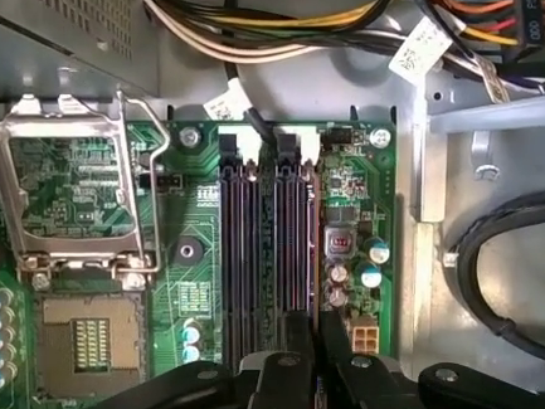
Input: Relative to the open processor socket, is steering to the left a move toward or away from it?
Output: toward
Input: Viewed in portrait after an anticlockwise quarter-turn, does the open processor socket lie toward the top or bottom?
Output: bottom
